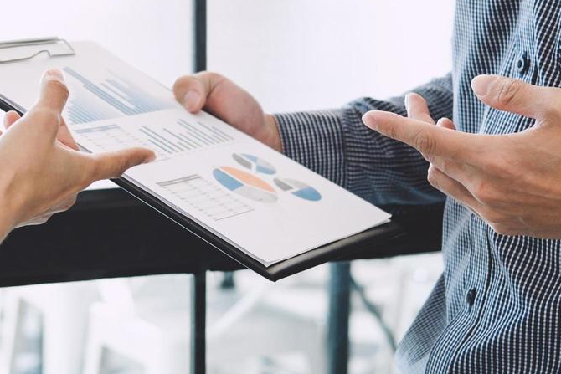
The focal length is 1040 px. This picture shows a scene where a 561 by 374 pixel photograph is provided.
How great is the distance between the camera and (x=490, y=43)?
1202mm

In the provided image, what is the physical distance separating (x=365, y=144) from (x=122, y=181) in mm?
433

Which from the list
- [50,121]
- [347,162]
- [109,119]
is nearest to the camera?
[50,121]

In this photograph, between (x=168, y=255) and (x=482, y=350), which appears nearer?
(x=482, y=350)

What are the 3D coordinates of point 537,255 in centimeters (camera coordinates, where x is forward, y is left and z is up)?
(110, -26, -7)

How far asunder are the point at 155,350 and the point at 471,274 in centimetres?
48

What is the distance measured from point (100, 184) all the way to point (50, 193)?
473 mm

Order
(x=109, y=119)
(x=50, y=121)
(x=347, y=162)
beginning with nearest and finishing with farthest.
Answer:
(x=50, y=121) < (x=109, y=119) < (x=347, y=162)

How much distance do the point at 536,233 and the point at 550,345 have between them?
0.15 meters

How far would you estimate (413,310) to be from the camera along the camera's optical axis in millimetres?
1633

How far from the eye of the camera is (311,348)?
1.59 meters

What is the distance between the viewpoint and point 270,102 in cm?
147

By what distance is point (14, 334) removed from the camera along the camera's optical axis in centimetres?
134

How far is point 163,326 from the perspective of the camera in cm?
144

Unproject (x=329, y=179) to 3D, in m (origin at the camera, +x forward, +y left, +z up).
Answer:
(1.30, -0.06, 0.01)

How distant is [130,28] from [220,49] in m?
0.13

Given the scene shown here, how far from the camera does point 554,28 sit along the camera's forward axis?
1104 mm

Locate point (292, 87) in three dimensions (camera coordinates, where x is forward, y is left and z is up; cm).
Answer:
(148, -2, 14)

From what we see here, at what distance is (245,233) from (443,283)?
0.40m

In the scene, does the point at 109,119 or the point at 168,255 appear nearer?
the point at 109,119

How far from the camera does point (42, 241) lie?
1.28 metres

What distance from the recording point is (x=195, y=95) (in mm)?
1189

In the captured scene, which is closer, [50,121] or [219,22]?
[50,121]
